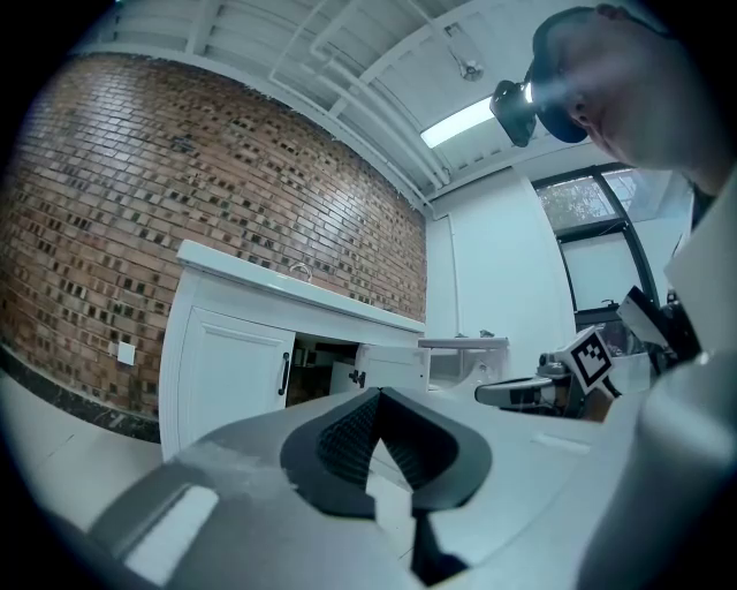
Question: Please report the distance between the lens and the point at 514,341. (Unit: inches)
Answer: 45.5 in.

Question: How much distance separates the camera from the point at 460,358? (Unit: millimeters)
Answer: 1388 mm.

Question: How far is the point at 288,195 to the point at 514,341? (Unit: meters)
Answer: 1.997 m.

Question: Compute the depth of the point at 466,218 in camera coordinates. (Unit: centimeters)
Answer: 174.8 cm.

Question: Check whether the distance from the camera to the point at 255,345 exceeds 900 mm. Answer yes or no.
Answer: No.

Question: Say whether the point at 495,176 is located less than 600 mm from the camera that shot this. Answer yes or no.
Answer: No.

